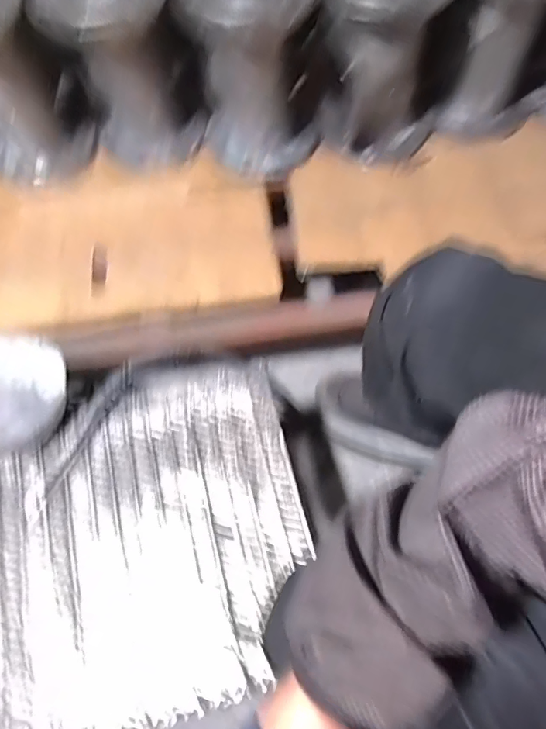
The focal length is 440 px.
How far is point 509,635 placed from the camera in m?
0.27

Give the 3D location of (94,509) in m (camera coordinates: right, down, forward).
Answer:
(-0.227, 0.195, 0.552)

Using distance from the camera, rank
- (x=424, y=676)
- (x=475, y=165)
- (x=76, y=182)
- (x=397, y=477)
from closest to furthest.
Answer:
1. (x=424, y=676)
2. (x=397, y=477)
3. (x=475, y=165)
4. (x=76, y=182)

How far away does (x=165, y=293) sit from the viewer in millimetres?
799

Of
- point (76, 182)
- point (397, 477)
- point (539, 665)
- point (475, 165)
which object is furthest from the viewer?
point (76, 182)

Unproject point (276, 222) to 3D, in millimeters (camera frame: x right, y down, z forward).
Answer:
(12, -239, 882)

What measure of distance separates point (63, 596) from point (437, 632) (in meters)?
0.46

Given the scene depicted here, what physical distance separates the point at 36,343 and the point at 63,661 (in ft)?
1.33

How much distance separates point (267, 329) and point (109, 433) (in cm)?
30.7

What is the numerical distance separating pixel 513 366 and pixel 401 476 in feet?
1.47

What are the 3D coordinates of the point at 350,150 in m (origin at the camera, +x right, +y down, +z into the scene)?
(0.154, -0.383, 0.929)

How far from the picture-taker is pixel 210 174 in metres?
0.96

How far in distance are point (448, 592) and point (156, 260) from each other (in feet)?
2.52

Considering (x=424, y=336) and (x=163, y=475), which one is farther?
(x=163, y=475)

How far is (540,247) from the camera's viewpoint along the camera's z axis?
778 mm

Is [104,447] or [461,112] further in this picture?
[461,112]

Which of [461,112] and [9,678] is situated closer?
[9,678]

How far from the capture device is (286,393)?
837 millimetres

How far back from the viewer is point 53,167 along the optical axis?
980mm

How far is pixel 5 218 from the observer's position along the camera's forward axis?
0.89m

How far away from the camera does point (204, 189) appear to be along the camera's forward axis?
37.65 inches

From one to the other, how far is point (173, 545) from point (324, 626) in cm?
33.7

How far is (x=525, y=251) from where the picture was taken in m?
0.79
